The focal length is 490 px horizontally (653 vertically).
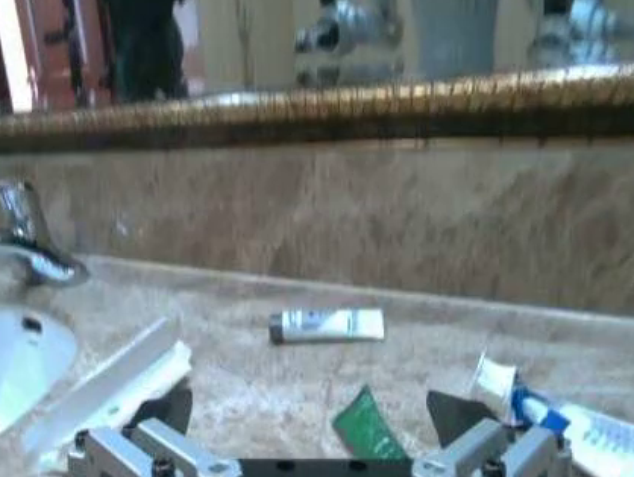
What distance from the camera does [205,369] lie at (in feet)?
1.57

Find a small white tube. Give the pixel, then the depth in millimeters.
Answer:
(325, 324), 499 millimeters

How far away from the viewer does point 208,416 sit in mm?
419

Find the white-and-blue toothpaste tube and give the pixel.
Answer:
(616, 444)

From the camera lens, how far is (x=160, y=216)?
2.245 ft

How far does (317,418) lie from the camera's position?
40.6 centimetres

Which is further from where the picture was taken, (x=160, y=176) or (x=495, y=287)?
(x=160, y=176)

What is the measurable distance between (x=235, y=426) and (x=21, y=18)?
173.7 centimetres

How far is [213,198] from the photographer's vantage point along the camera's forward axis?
0.64 meters

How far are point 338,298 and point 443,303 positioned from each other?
116 mm

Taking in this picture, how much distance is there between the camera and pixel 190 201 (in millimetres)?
657

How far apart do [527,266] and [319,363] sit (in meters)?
0.22

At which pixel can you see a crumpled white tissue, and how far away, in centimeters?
[109, 395], 40.8 centimeters

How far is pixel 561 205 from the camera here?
0.47 m

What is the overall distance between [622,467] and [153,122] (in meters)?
0.56

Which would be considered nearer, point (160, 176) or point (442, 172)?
point (442, 172)

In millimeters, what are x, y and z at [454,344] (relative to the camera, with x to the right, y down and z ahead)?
(128, 75, 473)

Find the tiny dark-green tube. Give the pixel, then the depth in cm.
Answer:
(369, 423), 36.6 cm

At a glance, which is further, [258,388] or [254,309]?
[254,309]

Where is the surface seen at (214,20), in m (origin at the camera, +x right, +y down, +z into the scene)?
(-0.421, -0.664, 1.990)

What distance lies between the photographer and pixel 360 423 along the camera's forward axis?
0.37 m
